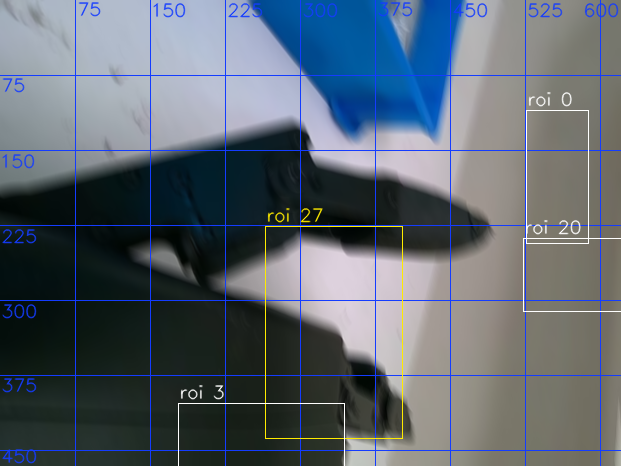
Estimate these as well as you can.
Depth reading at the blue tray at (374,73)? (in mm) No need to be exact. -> 184
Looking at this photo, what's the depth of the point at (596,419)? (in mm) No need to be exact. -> 325
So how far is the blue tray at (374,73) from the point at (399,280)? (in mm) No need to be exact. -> 199
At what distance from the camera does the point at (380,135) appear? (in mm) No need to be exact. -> 284
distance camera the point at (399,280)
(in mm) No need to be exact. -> 338
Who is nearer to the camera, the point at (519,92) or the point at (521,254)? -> point at (521,254)
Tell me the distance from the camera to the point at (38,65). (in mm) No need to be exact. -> 106
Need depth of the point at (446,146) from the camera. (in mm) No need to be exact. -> 411
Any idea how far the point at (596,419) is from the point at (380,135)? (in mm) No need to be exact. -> 305
